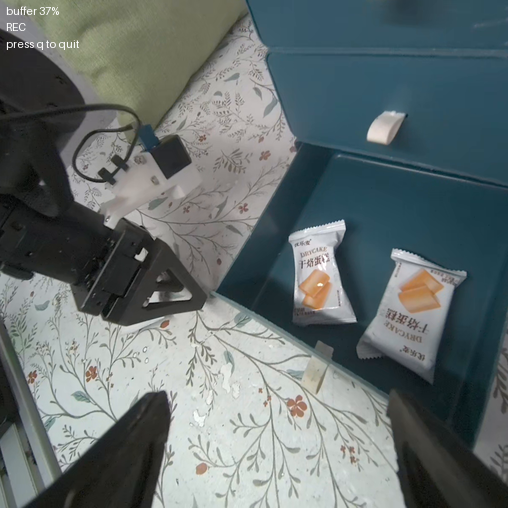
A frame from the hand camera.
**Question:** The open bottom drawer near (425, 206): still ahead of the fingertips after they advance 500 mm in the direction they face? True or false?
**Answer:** false

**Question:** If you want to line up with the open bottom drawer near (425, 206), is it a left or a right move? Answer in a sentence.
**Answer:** The answer is right.

